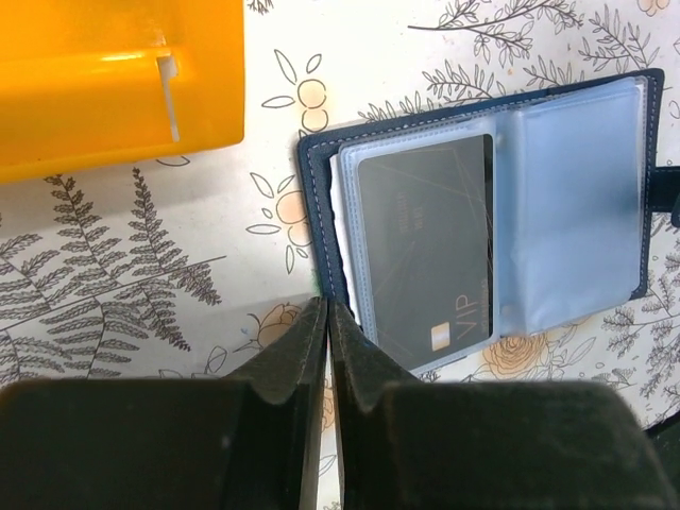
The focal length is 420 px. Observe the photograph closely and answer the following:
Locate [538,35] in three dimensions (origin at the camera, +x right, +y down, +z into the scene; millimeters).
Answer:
(78, -84, 156)

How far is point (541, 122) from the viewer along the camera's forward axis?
0.15 m

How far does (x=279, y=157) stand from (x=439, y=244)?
65 mm

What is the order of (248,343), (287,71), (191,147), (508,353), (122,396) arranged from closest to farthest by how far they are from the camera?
(122,396) < (191,147) < (287,71) < (248,343) < (508,353)

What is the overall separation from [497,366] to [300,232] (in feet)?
0.40

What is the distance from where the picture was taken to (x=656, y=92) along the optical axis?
180 mm

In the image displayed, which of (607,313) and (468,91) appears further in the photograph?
(607,313)

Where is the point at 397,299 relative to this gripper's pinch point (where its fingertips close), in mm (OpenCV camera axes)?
(26, -3, 3)

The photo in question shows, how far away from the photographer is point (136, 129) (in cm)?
8.6

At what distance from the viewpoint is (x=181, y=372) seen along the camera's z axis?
14.2 cm

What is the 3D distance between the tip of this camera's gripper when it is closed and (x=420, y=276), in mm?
36

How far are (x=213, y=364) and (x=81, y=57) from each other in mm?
103

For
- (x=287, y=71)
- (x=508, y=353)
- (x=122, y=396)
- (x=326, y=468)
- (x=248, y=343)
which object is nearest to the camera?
(x=122, y=396)

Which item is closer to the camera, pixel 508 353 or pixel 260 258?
pixel 260 258

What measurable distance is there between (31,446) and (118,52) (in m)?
0.07

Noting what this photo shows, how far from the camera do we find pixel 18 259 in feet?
0.38

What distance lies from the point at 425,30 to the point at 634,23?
10.1 centimetres

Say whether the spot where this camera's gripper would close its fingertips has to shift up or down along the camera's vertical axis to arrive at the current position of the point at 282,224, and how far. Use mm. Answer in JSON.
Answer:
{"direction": "up", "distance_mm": 30}

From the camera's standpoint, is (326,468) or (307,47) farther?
(326,468)

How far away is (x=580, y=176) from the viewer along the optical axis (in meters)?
0.17

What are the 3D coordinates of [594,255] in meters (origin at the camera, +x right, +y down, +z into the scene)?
(0.115, -0.001, 0.180)

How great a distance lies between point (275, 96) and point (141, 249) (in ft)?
0.20

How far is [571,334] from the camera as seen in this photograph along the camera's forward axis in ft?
0.69

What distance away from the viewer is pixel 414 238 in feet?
0.48

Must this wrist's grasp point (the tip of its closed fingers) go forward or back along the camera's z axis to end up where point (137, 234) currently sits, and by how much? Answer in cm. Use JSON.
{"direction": "back", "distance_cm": 2.4}

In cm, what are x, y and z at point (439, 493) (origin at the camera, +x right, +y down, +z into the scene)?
(0.9, 2.0, 3.5)

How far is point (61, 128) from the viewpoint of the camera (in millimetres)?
80
